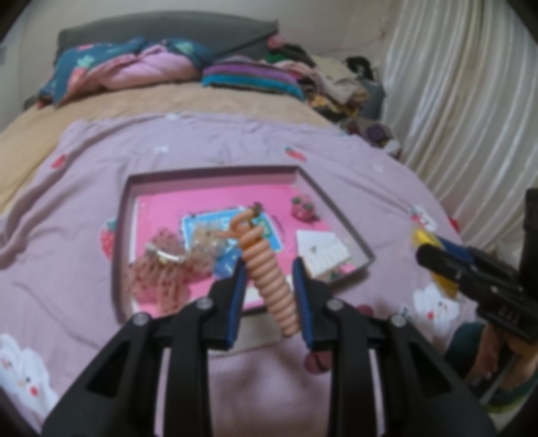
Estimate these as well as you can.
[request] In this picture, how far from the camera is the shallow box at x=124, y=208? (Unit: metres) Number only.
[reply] 0.236
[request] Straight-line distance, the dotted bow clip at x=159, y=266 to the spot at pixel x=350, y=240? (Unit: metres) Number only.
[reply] 0.255
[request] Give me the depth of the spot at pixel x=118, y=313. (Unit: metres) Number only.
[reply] 0.137
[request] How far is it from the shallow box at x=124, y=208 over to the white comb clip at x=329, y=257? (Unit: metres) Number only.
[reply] 0.270
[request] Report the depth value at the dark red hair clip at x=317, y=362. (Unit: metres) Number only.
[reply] 0.179
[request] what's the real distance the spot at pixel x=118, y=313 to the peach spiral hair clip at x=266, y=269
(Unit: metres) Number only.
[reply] 0.145
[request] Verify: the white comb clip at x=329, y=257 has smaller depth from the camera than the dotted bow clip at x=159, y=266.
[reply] nope
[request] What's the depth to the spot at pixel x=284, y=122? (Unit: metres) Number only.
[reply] 0.702
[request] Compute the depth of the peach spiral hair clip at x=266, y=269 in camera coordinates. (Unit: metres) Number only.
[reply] 0.106
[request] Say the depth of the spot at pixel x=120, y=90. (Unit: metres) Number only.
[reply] 0.775
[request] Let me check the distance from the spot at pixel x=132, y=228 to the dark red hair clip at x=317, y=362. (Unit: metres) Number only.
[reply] 0.279
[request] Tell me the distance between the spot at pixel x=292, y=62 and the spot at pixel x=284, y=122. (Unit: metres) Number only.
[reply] 1.114
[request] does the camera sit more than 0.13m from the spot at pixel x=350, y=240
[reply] yep
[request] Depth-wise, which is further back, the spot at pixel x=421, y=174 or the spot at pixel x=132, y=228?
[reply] spot at pixel x=421, y=174
